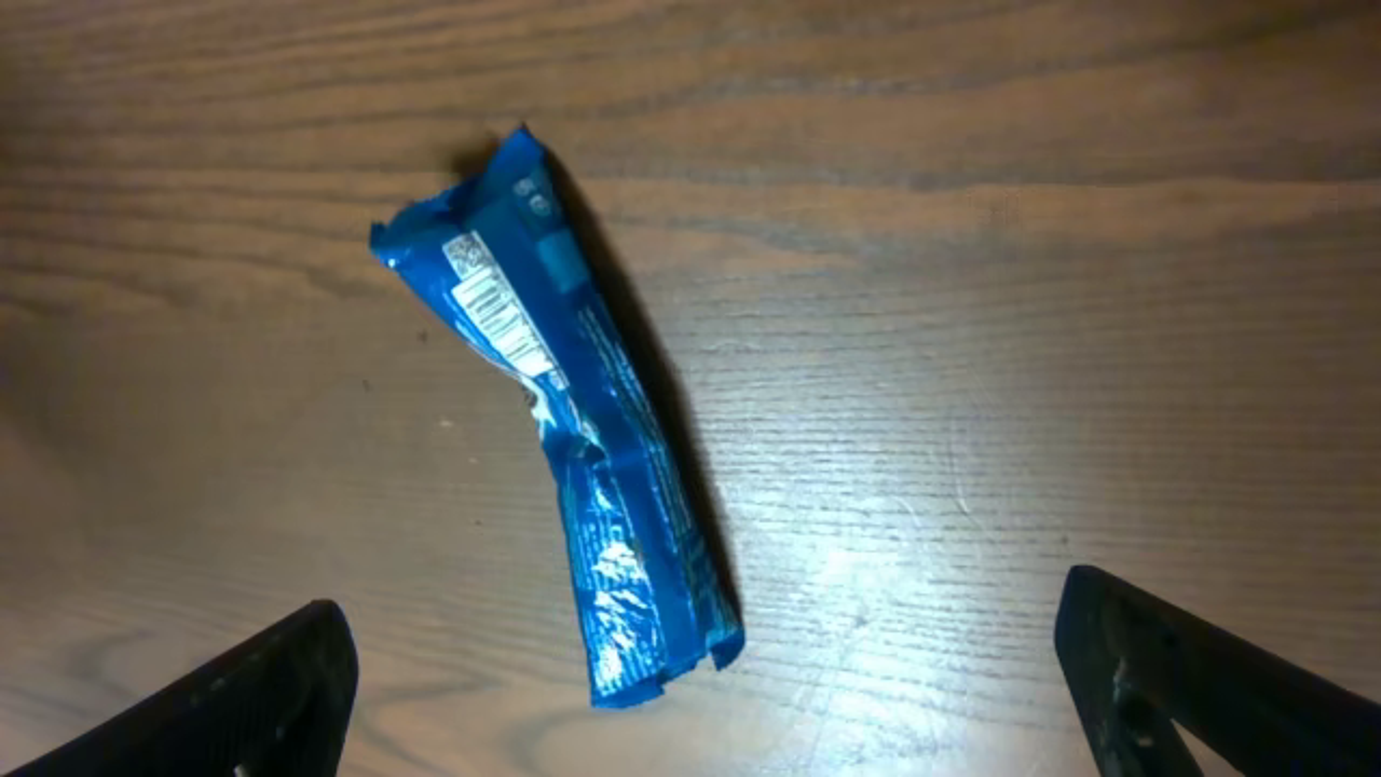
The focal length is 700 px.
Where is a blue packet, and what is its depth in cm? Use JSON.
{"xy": [477, 244], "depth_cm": 20.6}
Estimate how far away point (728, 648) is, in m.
0.270
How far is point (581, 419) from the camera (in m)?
0.219
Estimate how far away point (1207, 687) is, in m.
0.067
